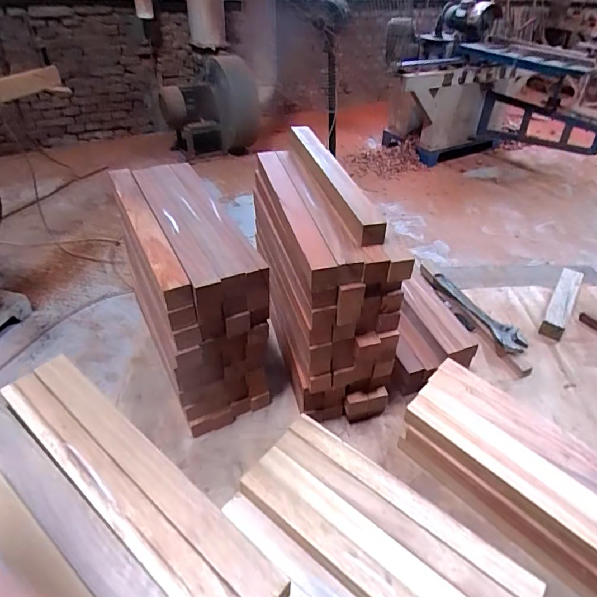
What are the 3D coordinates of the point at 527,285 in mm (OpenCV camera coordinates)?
(501, -28, 903)

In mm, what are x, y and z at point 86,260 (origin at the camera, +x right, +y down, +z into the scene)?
(-984, -185, 2090)

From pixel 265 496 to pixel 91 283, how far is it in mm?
1746

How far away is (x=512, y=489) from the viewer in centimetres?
50.1

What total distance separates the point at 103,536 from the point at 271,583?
133 mm

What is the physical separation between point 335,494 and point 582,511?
27.6 centimetres

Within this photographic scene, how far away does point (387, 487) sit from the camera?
1.722ft

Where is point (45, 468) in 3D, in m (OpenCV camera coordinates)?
(-0.212, 0.143, 0.390)

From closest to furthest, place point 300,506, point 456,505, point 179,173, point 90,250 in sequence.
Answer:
point 300,506 → point 456,505 → point 179,173 → point 90,250

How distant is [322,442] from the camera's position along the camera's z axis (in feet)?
1.85

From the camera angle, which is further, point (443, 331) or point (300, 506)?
point (443, 331)

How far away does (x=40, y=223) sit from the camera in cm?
233.8

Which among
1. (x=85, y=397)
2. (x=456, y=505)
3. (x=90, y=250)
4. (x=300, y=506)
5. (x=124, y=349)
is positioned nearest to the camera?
(x=85, y=397)

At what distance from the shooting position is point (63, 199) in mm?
2582

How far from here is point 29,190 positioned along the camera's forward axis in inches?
94.27

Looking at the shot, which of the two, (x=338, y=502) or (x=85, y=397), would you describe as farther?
(x=338, y=502)

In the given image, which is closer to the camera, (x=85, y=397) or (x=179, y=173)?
(x=85, y=397)

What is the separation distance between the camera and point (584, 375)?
0.72 metres

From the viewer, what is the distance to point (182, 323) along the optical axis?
50.6 centimetres

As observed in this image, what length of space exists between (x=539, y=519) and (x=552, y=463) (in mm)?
68

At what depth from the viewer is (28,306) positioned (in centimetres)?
183.5

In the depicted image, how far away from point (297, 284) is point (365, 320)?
98 mm

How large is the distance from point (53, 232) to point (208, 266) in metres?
2.15
